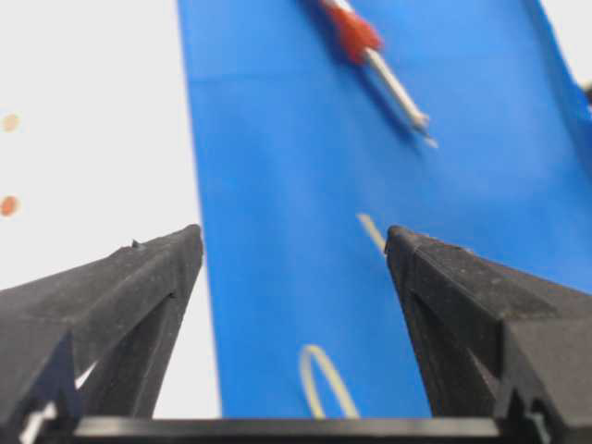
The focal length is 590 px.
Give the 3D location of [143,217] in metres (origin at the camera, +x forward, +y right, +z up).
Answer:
(0.388, -0.093, 0.000)

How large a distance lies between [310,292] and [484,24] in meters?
0.263

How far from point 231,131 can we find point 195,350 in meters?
0.153

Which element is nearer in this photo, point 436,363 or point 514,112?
point 436,363

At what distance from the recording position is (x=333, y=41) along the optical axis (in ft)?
1.463

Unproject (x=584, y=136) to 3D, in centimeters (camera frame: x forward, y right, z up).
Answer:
(42.1, 21.5, 5.9)

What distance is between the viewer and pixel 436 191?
1.296 ft

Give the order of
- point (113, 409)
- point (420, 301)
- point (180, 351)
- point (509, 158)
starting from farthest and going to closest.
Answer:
1. point (509, 158)
2. point (180, 351)
3. point (420, 301)
4. point (113, 409)

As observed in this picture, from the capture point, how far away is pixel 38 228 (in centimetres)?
35.7

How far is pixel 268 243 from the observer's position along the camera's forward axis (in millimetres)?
386

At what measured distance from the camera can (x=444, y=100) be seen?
42.6cm

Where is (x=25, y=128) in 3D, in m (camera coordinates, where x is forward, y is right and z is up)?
(0.388, -0.172, 0.060)

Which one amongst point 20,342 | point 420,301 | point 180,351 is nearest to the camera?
point 20,342

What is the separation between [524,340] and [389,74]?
1.159 ft

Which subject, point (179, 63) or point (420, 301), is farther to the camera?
point (179, 63)

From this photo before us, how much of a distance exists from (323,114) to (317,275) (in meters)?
0.119

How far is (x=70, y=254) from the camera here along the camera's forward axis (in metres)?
0.369

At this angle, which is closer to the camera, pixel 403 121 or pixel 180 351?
pixel 180 351

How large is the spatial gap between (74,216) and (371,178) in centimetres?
19.7

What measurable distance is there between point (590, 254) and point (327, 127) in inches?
7.63

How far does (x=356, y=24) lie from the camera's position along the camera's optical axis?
42.0 centimetres

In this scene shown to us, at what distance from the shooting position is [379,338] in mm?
357

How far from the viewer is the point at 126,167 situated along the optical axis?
0.398 meters
